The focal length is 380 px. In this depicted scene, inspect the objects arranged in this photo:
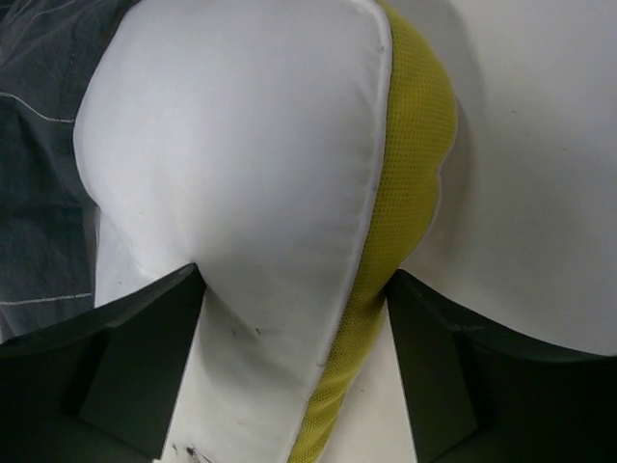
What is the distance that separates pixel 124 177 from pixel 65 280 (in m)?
0.074

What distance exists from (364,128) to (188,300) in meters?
0.083

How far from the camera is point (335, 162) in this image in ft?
0.318

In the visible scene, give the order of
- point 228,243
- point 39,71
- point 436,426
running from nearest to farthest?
point 436,426, point 228,243, point 39,71

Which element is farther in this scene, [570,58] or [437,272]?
[437,272]

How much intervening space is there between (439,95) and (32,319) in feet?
0.656

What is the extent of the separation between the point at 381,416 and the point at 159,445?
4.55 inches

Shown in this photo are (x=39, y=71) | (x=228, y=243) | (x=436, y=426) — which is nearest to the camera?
(x=436, y=426)

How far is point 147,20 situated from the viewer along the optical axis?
0.408 feet

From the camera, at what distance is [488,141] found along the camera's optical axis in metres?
0.133

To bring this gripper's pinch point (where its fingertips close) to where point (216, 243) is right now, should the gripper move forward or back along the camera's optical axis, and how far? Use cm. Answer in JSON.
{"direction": "back", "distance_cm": 3.3}

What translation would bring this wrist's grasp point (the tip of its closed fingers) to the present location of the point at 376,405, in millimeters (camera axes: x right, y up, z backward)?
(40, -69, -39)

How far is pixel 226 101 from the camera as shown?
10.8 centimetres

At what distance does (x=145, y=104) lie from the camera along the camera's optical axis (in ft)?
0.406

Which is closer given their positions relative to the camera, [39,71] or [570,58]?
[570,58]

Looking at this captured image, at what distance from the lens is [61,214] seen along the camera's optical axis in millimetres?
171

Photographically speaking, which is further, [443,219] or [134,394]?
[443,219]

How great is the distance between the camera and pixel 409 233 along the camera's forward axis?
108mm

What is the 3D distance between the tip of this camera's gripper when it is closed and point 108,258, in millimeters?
86

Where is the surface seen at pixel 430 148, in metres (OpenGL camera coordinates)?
(0.032, 0.023, -0.100)

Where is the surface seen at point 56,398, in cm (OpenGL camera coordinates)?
(-4.4, -2.9, -6.5)

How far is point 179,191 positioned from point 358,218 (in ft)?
0.192

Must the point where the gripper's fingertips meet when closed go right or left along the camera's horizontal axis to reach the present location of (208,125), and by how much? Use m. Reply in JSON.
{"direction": "left", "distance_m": 0.023}

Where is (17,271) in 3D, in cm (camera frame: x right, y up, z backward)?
(-13.4, -1.7, -17.3)

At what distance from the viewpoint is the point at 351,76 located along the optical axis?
9.4cm

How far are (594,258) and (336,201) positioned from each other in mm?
86

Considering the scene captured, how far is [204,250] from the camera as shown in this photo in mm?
121
